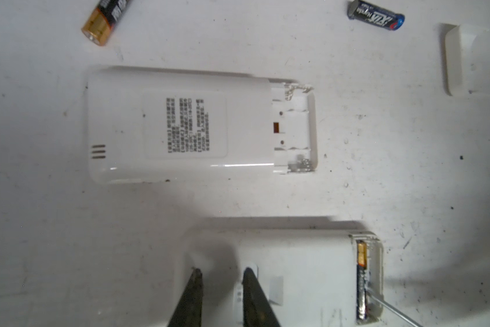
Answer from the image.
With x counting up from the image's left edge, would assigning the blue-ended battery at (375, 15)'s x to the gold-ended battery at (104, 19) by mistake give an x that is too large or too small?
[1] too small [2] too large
[2]
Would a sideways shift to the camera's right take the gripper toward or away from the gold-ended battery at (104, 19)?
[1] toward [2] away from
[2]
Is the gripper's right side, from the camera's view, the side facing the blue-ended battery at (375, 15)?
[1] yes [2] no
[1]
